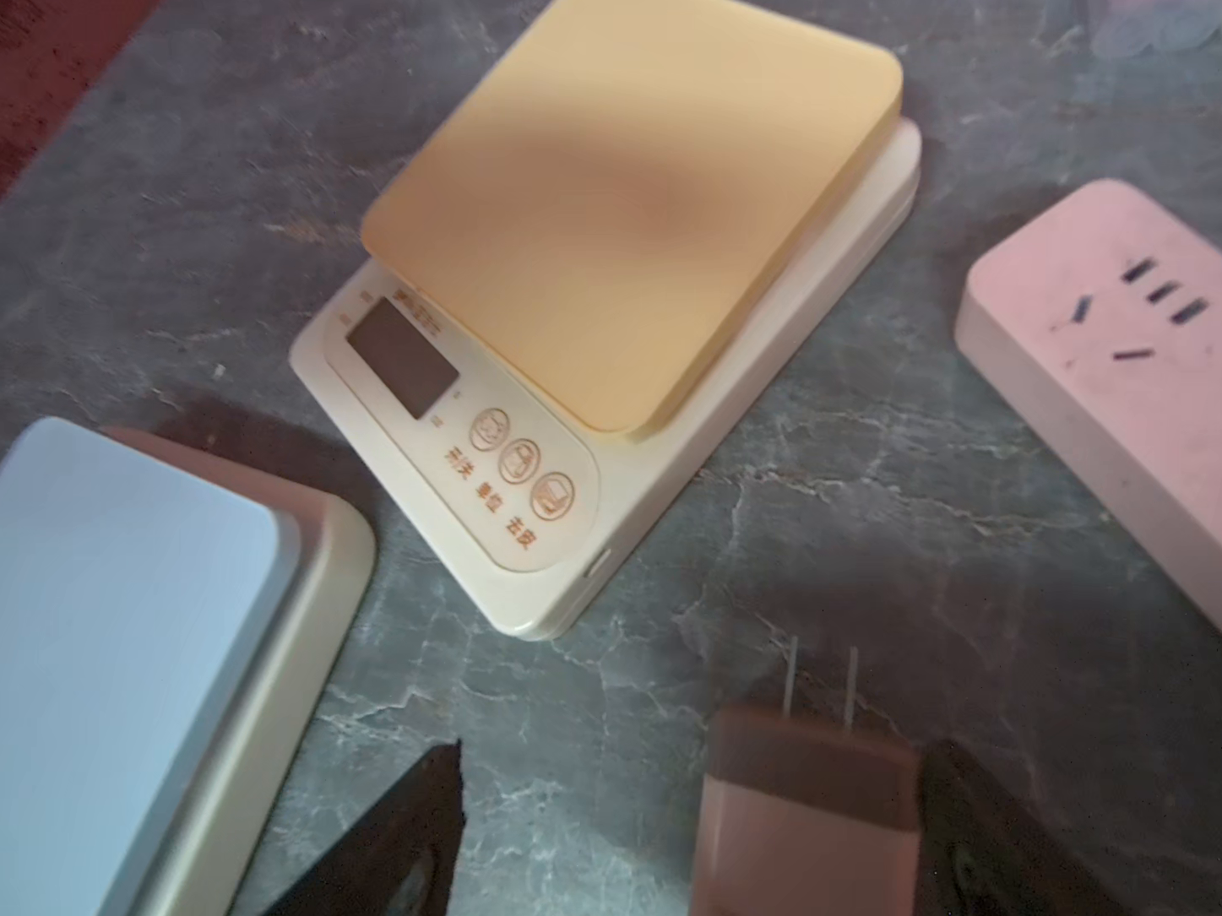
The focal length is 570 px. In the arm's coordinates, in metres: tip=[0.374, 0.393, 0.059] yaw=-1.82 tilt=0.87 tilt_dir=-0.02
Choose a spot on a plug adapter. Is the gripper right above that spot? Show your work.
Plug adapter: pixel (801, 848)
Going straight down, the gripper lands at: (717, 767)
Offset right in the picture ≈ 0.017 m
Offset up in the picture ≈ -0.012 m
Picture right, in the arm's axes = (cos(yaw), sin(yaw)) = (cos(-1.82), sin(-1.82)) = (-0.247, -0.969)
Picture up, in the arm's axes = (-sin(yaw), cos(yaw)) = (0.969, -0.247)
Move = offset right * picture right + offset up * picture up = 0.017 * (-0.247, -0.969) + (-0.012) * (0.969, -0.247) = (-0.016, -0.014) m
New position = tip + move = (0.374, 0.393) + (-0.016, -0.014) = (0.358, 0.379) m
Distance to move = sqrt((-0.016)^2 + (-0.014)^2) = 0.021 m
Lined up (within 0.02 m)? 0.021 >= 0.02, so no
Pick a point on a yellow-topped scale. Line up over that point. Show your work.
Yellow-topped scale: pixel (628, 197)
Going straight down, the gripper lands at: (717, 767)
Offset right in the picture ≈ -0.021 m
Offset up in the picture ≈ 0.135 m
Picture right, in the arm's axes = (cos(yaw), sin(yaw)) = (cos(-1.82), sin(-1.82)) = (-0.247, -0.969)
Picture up, in the arm's axes = (-sin(yaw), cos(yaw)) = (0.969, -0.247)
Move = offset right * picture right + offset up * picture up = -0.021 * (-0.247, -0.969) + 0.135 * (0.969, -0.247) = (0.136, -0.013) m
New position = tip + move = (0.374, 0.393) + (0.136, -0.013) = (0.510, 0.380) m
Distance to move = sqrt(0.136^2 + (-0.013)^2) = 0.137 m
Lined up already (within 0.02 m)? 0.137 >= 0.02, so no
